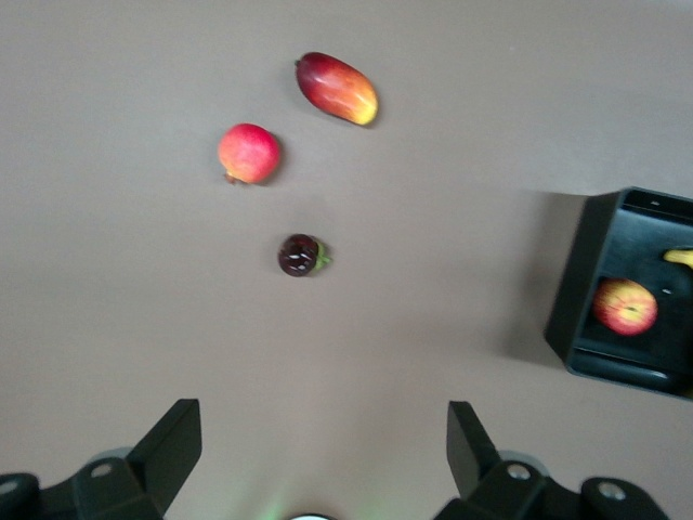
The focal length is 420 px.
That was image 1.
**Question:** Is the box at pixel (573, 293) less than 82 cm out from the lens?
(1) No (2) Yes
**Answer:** 2

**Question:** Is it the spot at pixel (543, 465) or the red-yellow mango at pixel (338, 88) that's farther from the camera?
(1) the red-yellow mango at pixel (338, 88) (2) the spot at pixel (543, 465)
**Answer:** 2

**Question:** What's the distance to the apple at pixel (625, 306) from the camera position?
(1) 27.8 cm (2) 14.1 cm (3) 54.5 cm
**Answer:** 3

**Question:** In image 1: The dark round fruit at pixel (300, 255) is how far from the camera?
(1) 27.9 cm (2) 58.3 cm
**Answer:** 2

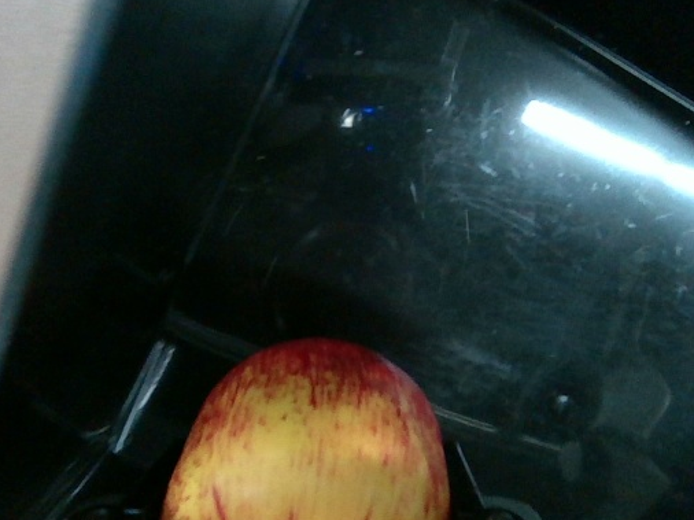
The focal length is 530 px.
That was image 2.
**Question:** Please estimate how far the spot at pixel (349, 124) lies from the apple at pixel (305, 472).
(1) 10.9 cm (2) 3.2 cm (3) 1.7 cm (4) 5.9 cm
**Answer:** 1

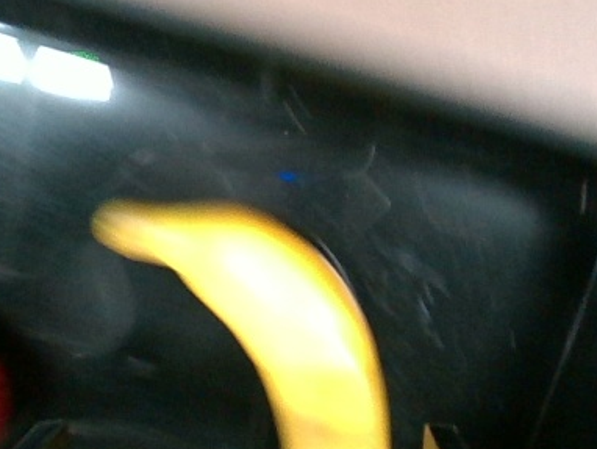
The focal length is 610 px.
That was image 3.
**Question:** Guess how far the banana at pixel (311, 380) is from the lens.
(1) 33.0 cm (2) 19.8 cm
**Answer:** 2

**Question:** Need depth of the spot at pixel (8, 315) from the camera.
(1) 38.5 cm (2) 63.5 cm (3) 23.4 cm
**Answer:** 3

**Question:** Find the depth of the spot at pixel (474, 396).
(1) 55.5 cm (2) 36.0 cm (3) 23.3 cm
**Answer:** 3

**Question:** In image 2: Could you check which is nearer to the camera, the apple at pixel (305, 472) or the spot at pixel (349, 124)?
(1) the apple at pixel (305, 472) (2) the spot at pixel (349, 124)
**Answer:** 1

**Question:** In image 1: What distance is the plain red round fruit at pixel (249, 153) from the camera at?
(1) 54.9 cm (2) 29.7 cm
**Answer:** 1

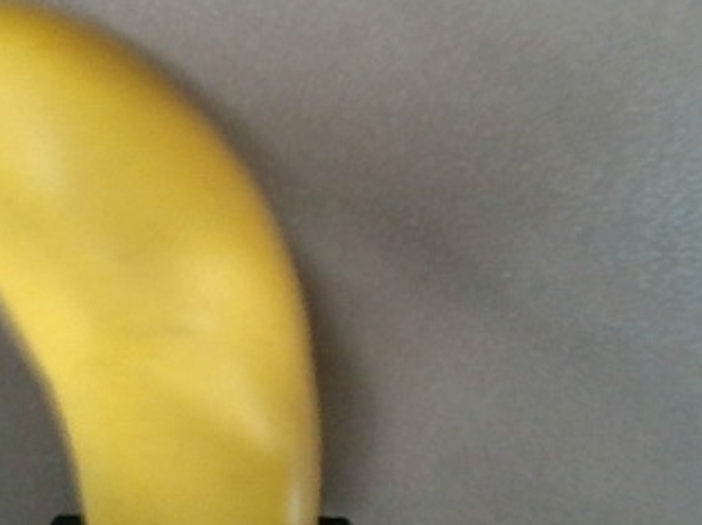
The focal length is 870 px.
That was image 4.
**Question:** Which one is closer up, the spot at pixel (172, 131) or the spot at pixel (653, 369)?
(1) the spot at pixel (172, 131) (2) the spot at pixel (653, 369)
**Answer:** 1

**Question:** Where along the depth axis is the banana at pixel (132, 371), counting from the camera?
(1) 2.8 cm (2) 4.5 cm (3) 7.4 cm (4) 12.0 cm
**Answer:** 4

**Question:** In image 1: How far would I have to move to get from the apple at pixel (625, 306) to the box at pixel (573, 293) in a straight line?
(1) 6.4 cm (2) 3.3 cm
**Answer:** 1

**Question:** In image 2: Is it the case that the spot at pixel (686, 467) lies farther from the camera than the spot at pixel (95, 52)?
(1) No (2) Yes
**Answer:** 2

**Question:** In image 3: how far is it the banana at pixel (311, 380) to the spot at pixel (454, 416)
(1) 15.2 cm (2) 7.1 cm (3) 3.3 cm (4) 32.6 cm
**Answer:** 2

